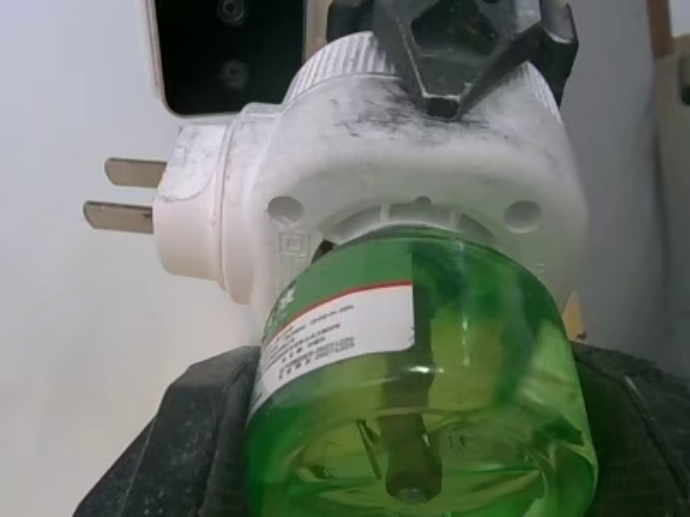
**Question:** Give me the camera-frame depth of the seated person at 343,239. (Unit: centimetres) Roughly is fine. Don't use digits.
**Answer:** not in the image

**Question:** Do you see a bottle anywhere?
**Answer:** yes

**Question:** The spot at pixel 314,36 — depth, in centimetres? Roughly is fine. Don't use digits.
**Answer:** twenty centimetres

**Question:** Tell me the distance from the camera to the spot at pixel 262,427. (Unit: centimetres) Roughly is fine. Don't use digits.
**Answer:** seven centimetres

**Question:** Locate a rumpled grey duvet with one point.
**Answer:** rumpled grey duvet not visible

